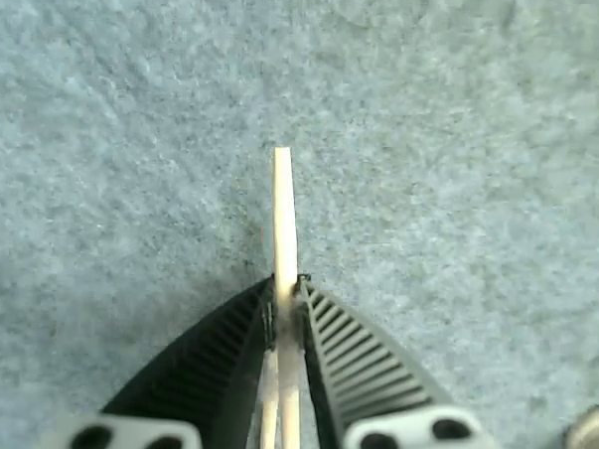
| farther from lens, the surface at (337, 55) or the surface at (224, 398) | the surface at (337, 55) |
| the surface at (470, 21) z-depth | 11 centimeters |
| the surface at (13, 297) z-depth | 15 centimeters |
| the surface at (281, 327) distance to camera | 13 centimeters |
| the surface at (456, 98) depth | 12 centimeters |
